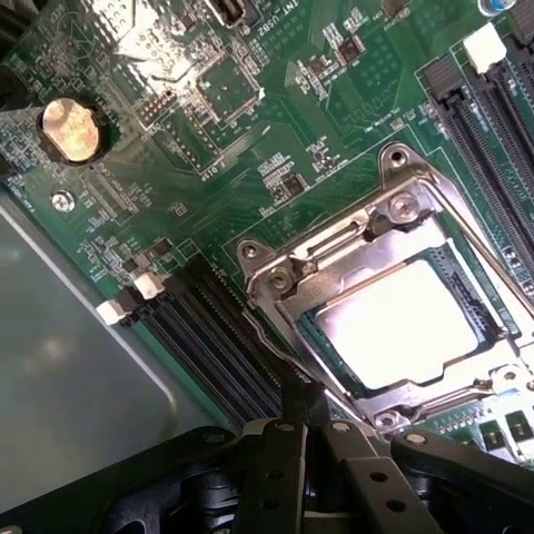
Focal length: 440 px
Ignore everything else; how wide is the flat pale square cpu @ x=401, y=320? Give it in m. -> I'd estimate 0.042 meters.
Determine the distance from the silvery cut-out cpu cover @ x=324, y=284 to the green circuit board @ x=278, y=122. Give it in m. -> Just about 0.052 meters.
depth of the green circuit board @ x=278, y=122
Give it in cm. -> 13.0 centimeters, roughly.
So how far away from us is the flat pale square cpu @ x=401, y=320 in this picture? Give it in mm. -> 142 millimeters, roughly.
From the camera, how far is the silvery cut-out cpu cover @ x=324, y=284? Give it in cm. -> Roughly 14.2 centimeters from the viewpoint.
